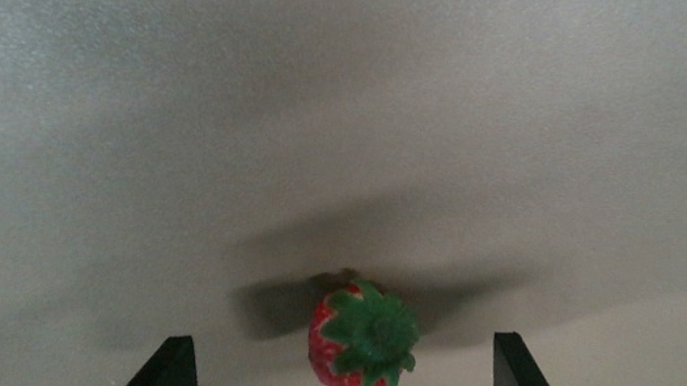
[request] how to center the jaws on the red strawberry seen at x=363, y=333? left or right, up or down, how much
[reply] right 0.6 centimeters; up 1.2 centimeters
